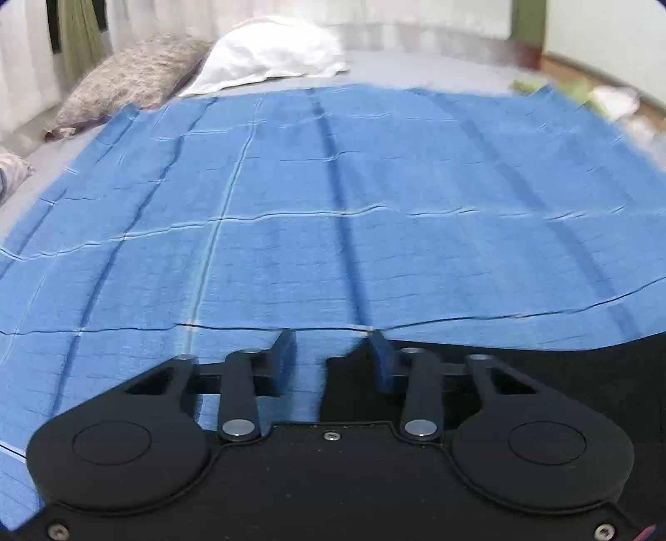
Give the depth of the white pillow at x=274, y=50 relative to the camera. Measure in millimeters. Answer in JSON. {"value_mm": 700}
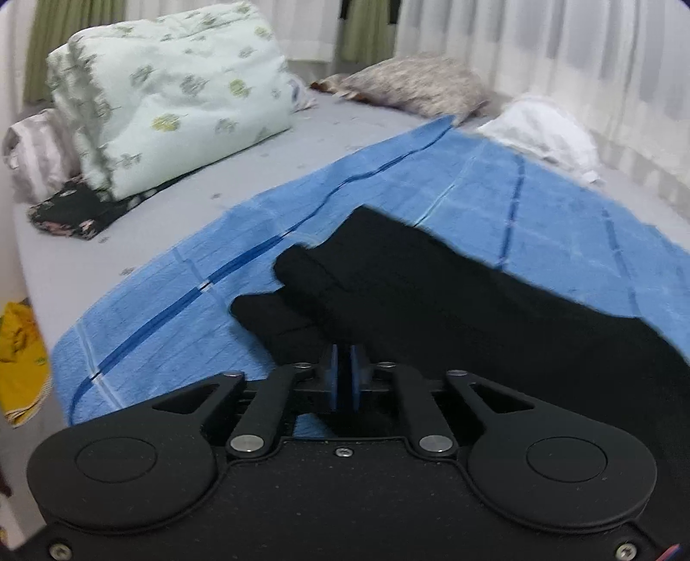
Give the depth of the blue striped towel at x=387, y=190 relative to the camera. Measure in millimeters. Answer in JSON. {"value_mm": 421}
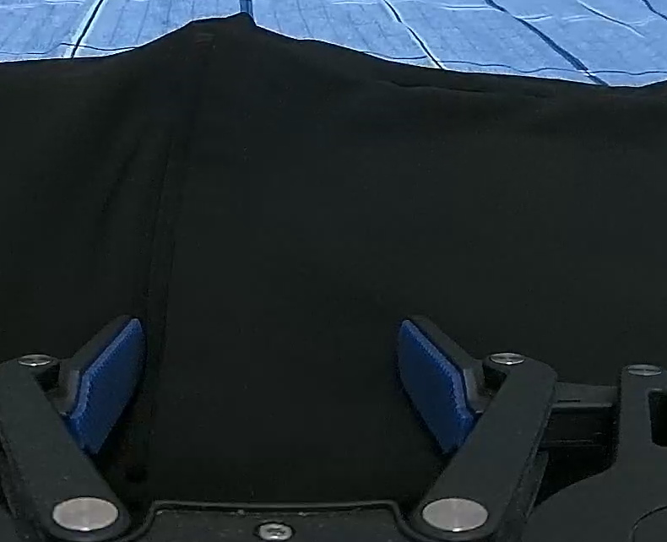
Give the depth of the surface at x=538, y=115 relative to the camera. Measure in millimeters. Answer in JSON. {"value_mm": 282}
